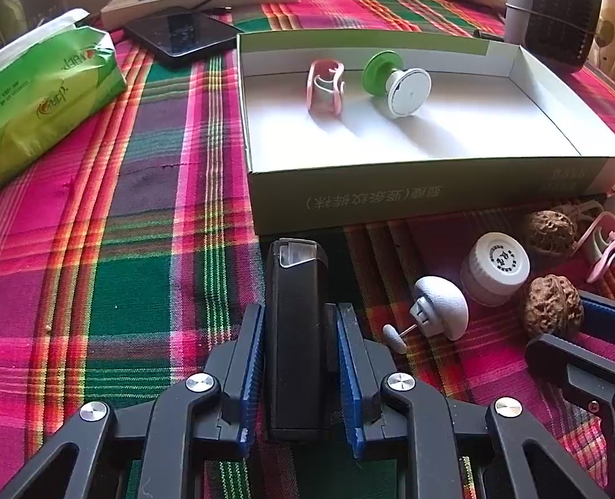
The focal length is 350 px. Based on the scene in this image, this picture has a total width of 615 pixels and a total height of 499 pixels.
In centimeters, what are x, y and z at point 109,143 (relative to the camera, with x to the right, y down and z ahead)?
(-12.4, -6.5, 18.9)

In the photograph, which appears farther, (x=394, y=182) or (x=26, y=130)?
(x=26, y=130)

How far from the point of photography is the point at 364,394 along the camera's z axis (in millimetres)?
77

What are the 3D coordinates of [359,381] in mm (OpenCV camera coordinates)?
(13, 32, 81)

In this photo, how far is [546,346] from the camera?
0.107 metres

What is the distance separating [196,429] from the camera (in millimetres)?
70

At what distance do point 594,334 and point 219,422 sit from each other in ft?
0.497

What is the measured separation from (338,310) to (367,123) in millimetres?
132

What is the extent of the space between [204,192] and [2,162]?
5.55 inches

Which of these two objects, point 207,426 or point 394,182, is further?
point 394,182

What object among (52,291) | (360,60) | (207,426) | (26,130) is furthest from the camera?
(360,60)

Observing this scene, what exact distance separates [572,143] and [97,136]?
340 millimetres

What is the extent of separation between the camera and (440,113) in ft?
0.695

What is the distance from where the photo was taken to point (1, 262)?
13.6cm

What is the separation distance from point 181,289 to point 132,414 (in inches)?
2.79

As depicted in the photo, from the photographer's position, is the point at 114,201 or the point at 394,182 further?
the point at 114,201

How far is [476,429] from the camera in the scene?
0.224ft

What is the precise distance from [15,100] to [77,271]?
0.141 metres

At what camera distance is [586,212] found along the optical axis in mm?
161

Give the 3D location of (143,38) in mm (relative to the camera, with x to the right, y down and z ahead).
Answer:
(-155, -198, 266)

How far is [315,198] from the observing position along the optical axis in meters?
0.138

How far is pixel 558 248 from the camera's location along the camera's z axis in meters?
0.128

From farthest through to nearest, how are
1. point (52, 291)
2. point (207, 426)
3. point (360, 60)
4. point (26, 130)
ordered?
point (360, 60), point (26, 130), point (52, 291), point (207, 426)
